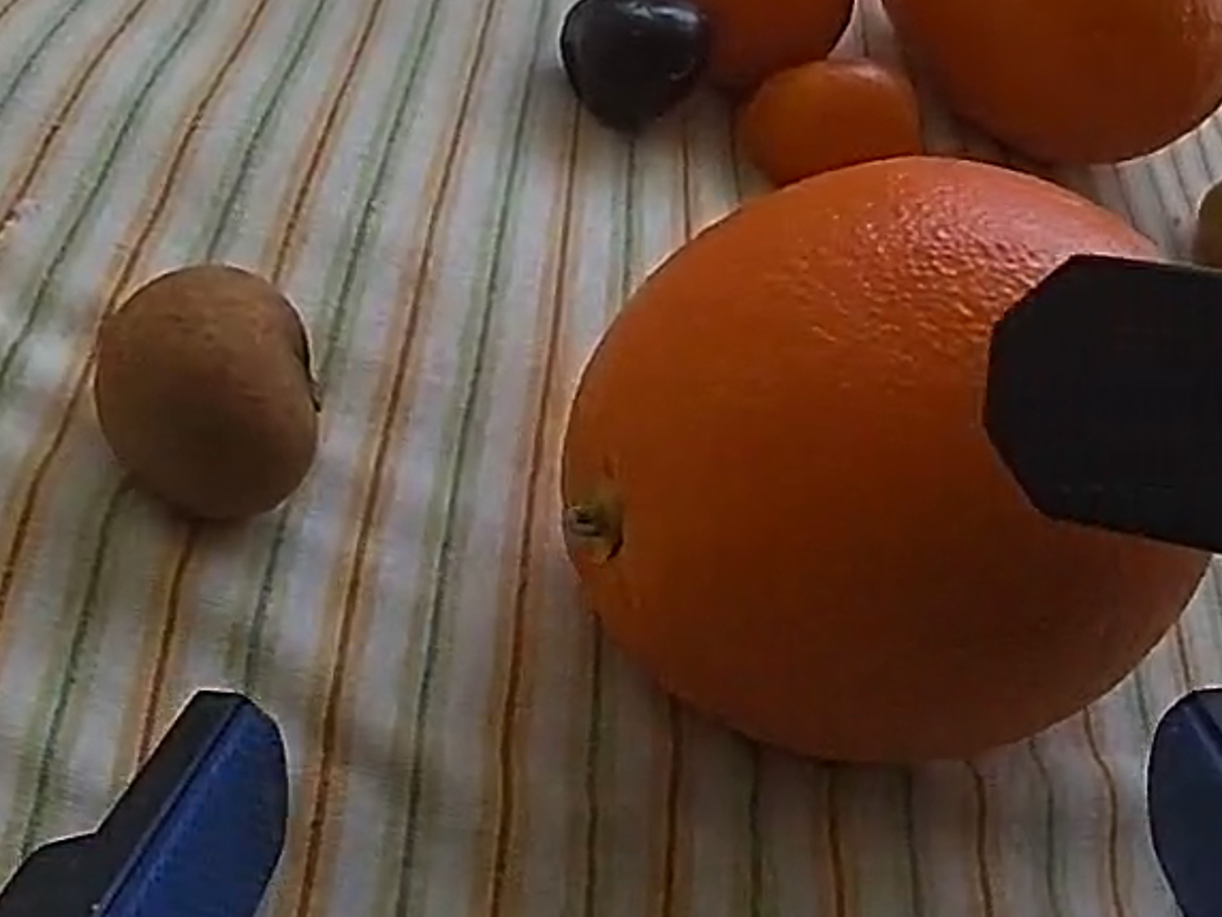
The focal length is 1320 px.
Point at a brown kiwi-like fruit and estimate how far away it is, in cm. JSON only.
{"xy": [208, 396], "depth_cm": 12.3}
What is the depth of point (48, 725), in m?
0.111
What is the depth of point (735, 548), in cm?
11.4
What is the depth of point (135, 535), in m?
0.126
